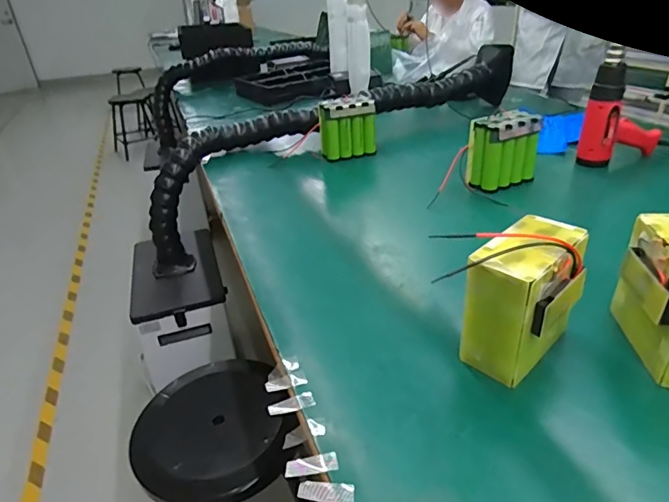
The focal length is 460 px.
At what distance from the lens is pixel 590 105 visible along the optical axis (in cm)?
102.3

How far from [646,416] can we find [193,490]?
66.6cm

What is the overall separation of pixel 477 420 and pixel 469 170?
65.0 cm

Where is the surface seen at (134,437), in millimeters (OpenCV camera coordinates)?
(-369, 345, 852)

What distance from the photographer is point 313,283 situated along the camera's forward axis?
0.72 m

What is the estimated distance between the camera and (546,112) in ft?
5.14

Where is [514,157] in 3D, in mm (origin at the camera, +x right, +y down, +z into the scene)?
(376, -196, 961)

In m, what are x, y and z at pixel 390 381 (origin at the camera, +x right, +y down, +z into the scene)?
(0.066, 0.155, 0.546)

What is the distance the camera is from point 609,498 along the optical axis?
41.2 centimetres

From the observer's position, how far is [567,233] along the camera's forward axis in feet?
1.72

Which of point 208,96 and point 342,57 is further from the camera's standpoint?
point 208,96

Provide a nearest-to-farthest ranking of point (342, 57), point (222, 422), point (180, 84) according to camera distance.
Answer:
point (222, 422), point (342, 57), point (180, 84)

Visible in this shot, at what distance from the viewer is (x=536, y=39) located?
2.11m

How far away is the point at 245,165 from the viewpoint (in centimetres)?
126.7

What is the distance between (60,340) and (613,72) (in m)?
2.01

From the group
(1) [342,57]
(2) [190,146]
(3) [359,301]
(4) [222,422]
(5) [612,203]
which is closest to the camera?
(3) [359,301]

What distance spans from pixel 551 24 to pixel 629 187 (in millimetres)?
1353

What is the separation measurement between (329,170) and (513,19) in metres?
1.47

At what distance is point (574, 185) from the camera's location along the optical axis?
1.04 metres

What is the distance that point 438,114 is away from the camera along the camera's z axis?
1701 millimetres

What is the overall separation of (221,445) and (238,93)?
156.0 cm

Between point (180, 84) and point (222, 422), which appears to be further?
point (180, 84)

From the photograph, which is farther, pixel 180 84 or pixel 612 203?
pixel 180 84
